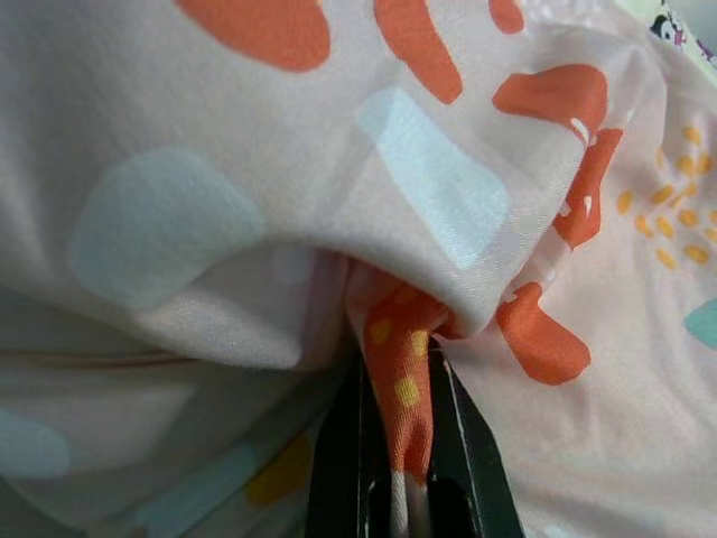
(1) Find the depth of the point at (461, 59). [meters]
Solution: 0.089
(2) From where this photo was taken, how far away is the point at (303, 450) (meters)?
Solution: 0.089
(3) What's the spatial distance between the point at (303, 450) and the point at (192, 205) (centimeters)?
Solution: 5.3
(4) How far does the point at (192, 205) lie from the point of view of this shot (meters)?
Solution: 0.059
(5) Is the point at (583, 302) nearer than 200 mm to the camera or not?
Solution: Yes
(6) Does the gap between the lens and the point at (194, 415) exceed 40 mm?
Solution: Yes
